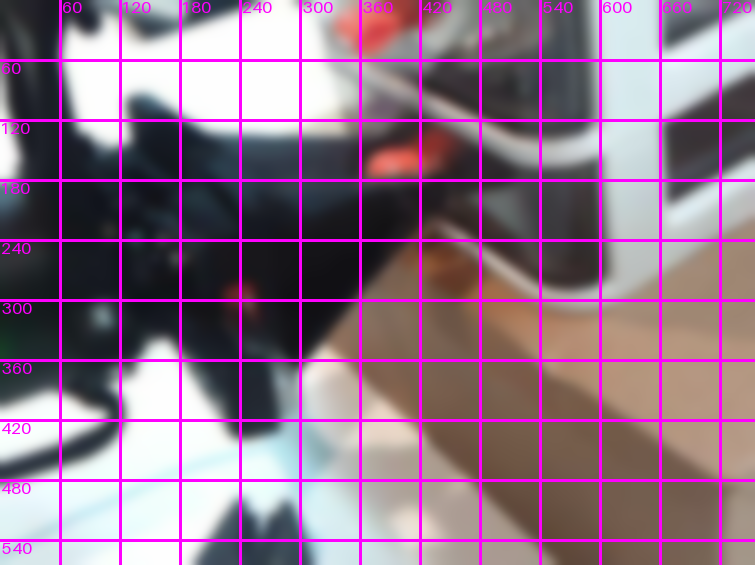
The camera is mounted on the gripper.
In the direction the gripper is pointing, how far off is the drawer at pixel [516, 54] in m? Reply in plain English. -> 0.149 m ahead.
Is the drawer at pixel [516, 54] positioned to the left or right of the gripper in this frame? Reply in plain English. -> Right, as far as I can tell.
